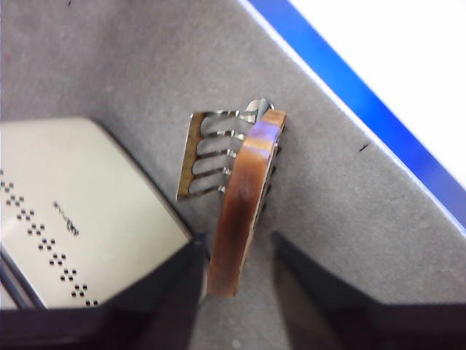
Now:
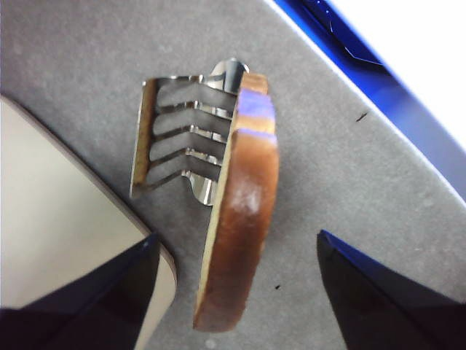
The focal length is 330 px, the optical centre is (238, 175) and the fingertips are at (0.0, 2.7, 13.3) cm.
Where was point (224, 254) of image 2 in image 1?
[225, 228]
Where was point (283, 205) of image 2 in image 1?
[299, 219]
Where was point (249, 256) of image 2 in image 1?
[240, 230]
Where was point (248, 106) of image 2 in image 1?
[257, 132]
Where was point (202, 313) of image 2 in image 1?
[211, 275]
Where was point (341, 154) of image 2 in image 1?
[347, 178]
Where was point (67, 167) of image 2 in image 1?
[134, 177]
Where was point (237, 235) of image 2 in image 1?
[233, 215]
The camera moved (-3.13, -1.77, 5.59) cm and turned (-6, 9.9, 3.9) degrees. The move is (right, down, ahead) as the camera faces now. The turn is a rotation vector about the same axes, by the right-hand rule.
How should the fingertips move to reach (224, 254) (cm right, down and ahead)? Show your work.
Same point in image 1: (225, 228)
Lens distortion: small
Corrected for the turn = (225, 228) rotated by (6, -9.9, -3.9) degrees = (170, 196)
Disparity in y = 196 - 254 = -58 px
Pixels from centre = 196 - 175 = 21 px
Depth = (focal length × move down - pixels from centre × move ahead) / disparity = (330 × (-1.77) - 21 × 5.59) / (-58) = (-584.1 - 117.39) / (-58) = -701.49 / (-58) = 12.1 cm
Right of the camera = (x - centre x) × depth / focal length = (224 - 238) × 12.1 / 330 = -0.5 cm
Down from the camera = (y - centre y) × depth / focal length = (254 - 175) × 12.1 / 330 = 2.9 cm
From the fingertips = (right, down, depth) - fingertips = (-0.5, 2.9, 12.1) - (0.0, 2.7, 13.3) = (-0.5, 0.2, -1.2) cm
Is that point where the fingertips would close? yes
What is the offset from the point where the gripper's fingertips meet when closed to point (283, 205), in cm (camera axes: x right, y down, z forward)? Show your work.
Same point in image 1: (299, 219)
Lens distortion: small
Corrected for the turn = (299, 219) rotated by (6, -9.9, -3.9) degrees = (243, 181)
Disparity in x = 243 - 283 = -40 px
Pixels from centre = 243 - 238 = 5 px
Depth = (focal length × move right - pixels from centre × move ahead) / disparity = (330 × (-3.13) - 5 × 5.59) / (-40) = (-1032.9 - 27.95) / (-40) = -1060.85 / (-40) = 26.5 cm
Right of the camera = (x - centre x) × depth / focal length = (283 - 238) × 26.5 / 330 = 3.6 cm
Down from the camera = (y - centre y) × depth / focal length = (205 - 175) × 26.5 / 330 = 2.4 cm
From the fingertips = (right, down, depth) - fingertips = (3.6, 2.4, 26.5) - (0.0, 2.7, 13.3) = (3.6, -0.3, 13.2) cm
Is that point where the fingertips would close? no
